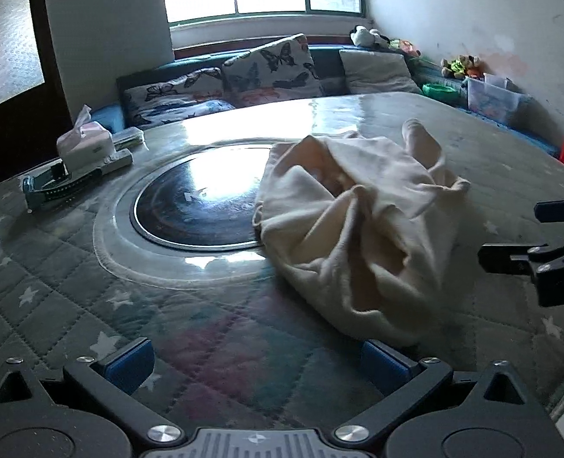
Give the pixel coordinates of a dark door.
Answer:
(1,53)

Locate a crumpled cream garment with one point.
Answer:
(356,227)

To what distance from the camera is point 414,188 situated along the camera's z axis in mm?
277

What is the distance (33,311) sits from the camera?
0.677 ft

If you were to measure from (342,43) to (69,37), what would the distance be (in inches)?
85.86

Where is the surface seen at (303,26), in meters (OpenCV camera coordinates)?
(0.239, -1.936, 2.615)

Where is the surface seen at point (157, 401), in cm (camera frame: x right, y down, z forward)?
(-6.9, 9.6, 15.2)

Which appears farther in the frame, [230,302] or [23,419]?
[230,302]

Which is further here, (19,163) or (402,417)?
(19,163)

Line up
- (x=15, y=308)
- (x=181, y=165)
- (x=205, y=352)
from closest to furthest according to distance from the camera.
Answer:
1. (x=205, y=352)
2. (x=15, y=308)
3. (x=181, y=165)

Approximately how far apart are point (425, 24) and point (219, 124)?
8.961 feet

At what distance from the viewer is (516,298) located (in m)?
0.199

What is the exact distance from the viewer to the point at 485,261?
181 millimetres

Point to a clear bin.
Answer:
[491, 97]

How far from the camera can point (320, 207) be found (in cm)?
25.3

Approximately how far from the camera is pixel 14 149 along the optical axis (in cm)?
175.3

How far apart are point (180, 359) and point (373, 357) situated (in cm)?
11.7

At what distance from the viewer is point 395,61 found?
2.211m

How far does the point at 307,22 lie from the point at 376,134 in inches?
110.35

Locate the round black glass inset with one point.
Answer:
[196, 201]

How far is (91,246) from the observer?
27.9 cm
